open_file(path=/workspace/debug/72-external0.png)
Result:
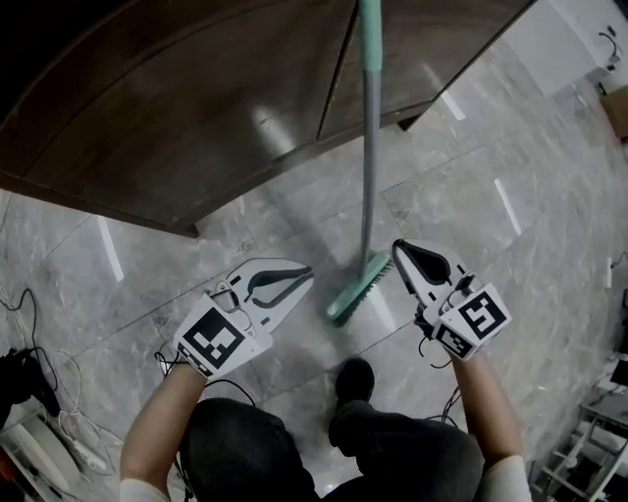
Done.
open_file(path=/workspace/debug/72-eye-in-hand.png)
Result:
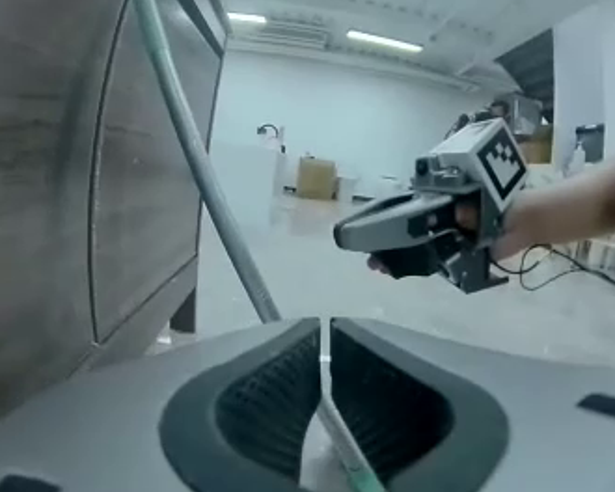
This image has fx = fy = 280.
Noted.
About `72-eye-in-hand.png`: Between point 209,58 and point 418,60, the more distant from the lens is point 418,60.
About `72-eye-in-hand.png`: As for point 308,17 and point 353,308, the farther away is point 308,17.
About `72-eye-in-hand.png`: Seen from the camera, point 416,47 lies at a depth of 353 cm.
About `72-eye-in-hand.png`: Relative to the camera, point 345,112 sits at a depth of 482 cm.
